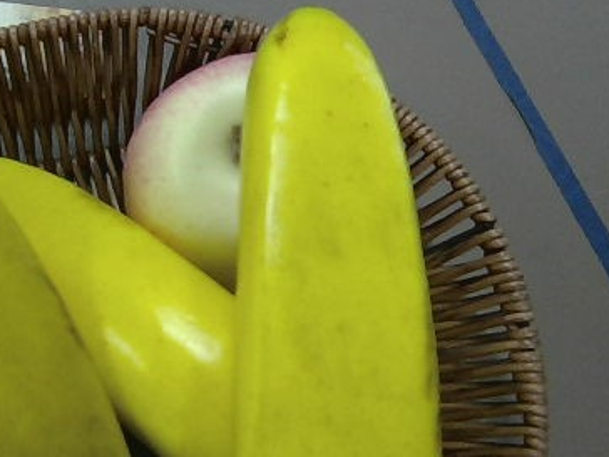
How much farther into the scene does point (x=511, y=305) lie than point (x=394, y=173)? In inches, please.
3in
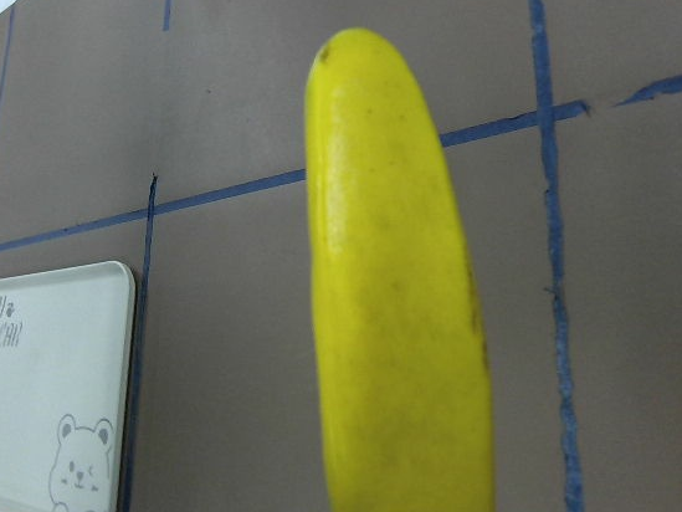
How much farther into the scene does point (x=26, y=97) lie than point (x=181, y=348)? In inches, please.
11in
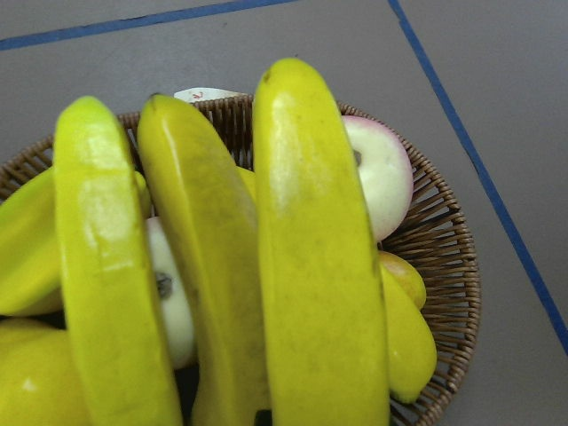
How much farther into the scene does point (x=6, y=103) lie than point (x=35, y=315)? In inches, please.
4in
